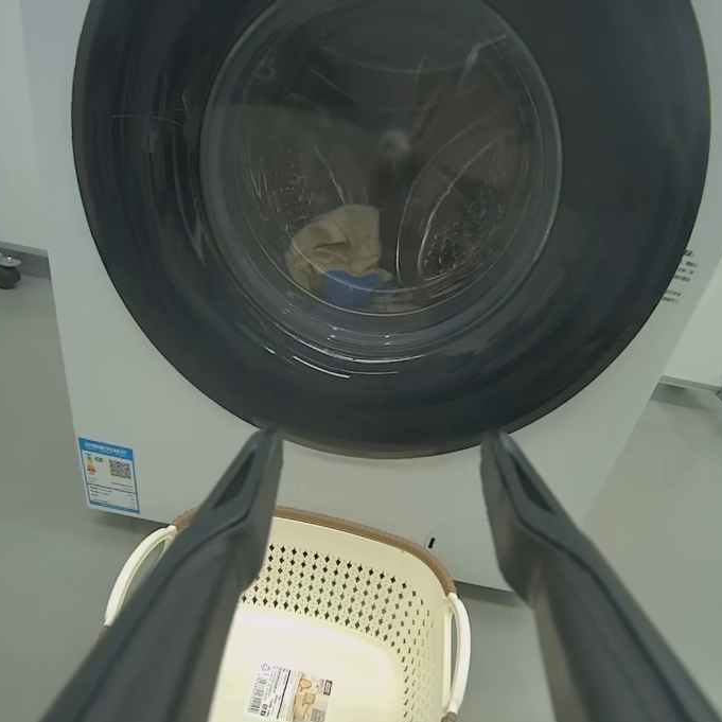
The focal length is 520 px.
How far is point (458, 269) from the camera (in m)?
0.47
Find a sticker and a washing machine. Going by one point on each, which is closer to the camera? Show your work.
Sticker: pixel (107, 459), depth ≈ 59.0 cm
Washing machine: pixel (375, 187), depth ≈ 45.1 cm
Comparison: 45.1 < 59.0
Closer to the camera: washing machine
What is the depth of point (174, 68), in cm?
38.4
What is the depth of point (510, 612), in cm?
64.3
